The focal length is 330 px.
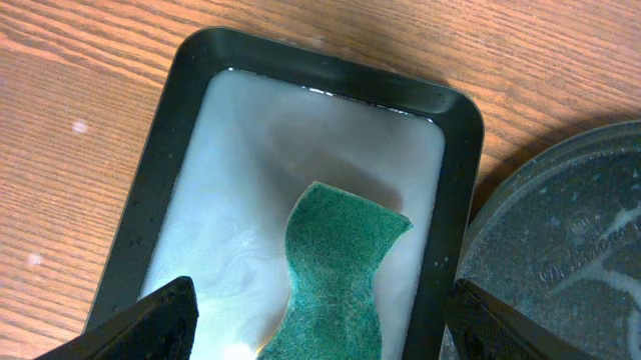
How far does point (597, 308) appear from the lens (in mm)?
223

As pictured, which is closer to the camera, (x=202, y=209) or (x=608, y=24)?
(x=202, y=209)

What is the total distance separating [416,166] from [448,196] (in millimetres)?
30

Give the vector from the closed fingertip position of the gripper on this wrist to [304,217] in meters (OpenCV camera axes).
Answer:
(-0.009, -0.012, 0.094)

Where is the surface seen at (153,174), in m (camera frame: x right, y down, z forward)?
(-0.099, -0.003, 0.190)

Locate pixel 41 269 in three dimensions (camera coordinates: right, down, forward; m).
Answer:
(-0.179, 0.057, 0.205)

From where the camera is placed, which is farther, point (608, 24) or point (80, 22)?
point (608, 24)

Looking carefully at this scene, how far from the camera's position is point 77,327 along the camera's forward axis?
0.202 meters

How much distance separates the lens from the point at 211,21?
0.764 feet

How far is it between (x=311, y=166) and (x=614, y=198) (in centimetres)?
22.0

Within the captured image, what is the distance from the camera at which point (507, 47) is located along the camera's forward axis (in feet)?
0.803

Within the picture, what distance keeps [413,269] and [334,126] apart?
0.363ft

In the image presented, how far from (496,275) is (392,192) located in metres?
0.091

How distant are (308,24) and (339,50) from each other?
2.9cm

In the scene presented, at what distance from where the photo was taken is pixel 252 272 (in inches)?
8.30

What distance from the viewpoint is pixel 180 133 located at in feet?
0.679

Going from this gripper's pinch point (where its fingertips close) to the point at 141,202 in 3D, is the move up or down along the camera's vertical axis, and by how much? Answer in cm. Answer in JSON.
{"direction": "up", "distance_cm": 2.1}

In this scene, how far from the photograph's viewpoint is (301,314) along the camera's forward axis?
184mm

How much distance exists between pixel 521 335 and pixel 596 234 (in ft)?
0.745

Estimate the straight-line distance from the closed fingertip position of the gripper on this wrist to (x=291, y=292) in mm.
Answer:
100

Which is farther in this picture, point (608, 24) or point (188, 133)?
point (608, 24)

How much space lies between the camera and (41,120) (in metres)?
0.216

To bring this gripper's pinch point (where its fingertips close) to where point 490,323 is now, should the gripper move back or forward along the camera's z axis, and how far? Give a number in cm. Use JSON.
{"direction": "back", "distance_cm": 2.2}

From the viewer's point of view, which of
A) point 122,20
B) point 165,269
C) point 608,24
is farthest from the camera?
point 608,24

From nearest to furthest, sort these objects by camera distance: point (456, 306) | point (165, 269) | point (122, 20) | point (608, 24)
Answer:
point (456, 306)
point (165, 269)
point (122, 20)
point (608, 24)

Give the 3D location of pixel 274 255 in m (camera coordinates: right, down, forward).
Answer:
(-0.031, 0.049, 0.213)

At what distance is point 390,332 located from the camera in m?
0.210
